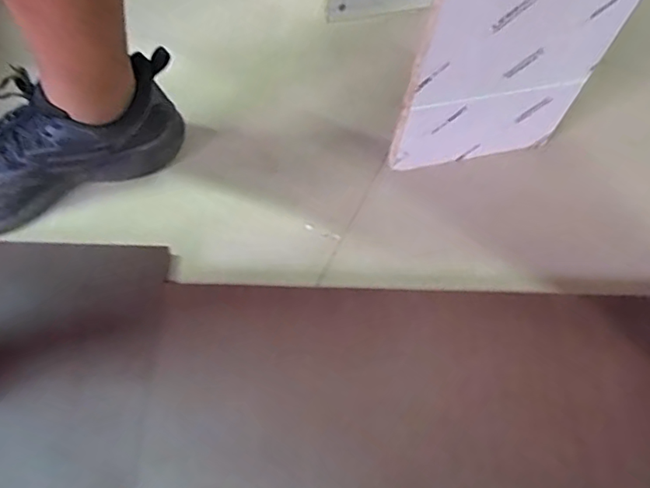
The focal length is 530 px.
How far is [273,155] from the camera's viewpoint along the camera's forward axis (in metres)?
0.631

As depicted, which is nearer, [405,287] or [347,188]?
[405,287]

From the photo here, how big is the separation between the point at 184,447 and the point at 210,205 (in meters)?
0.267

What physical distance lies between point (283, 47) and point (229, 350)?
457 mm

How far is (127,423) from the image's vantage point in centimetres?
42.3

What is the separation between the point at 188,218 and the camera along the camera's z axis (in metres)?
0.572

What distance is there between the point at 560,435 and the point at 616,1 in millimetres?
391

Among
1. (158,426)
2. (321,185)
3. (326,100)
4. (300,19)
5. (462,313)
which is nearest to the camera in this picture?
(158,426)

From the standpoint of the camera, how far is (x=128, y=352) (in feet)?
1.520

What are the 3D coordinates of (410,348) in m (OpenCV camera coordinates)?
(0.078, 0.099, 0.496)

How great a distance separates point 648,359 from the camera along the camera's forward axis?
52.5cm

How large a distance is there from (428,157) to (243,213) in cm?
22.2

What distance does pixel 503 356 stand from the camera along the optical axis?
506 mm

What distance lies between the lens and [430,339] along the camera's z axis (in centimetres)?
50.3

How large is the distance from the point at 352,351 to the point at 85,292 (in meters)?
0.264

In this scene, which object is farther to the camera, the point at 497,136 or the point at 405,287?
the point at 497,136

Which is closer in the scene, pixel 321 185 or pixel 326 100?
pixel 321 185

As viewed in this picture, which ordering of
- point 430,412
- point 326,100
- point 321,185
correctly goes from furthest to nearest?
point 326,100, point 321,185, point 430,412

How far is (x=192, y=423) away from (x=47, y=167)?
0.973ft

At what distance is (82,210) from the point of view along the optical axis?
1.849 feet

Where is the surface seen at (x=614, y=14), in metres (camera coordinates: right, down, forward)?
(0.263, -0.209, 0.524)

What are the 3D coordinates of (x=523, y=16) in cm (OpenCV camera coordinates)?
(17.2, -19.8, 49.3)

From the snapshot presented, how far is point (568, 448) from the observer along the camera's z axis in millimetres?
469
